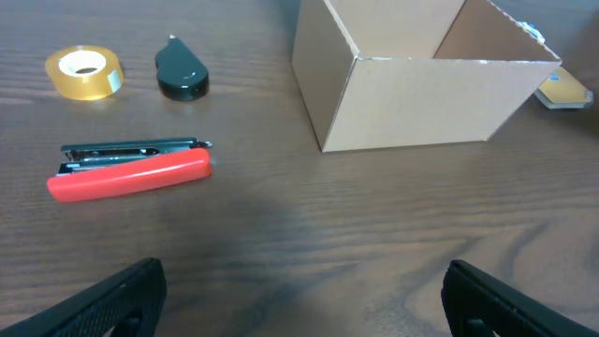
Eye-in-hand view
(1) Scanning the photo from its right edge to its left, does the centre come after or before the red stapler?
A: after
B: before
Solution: B
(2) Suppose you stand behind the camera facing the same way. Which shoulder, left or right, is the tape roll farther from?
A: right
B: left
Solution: A
